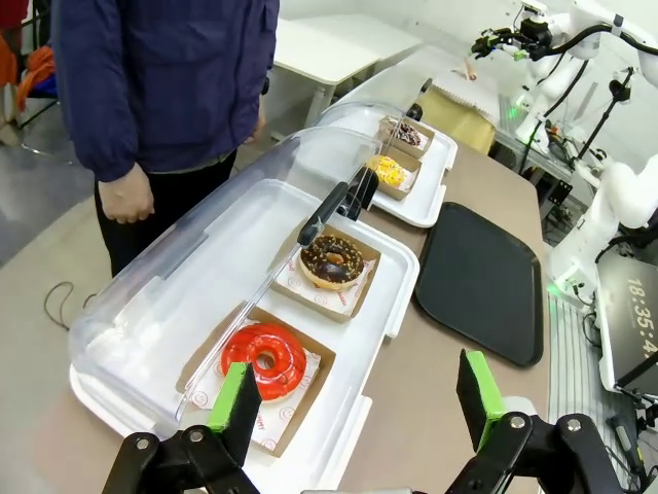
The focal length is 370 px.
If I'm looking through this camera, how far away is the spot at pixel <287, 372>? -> 386 millimeters.
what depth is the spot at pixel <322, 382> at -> 404 millimeters.
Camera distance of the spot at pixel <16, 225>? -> 1306 millimeters.
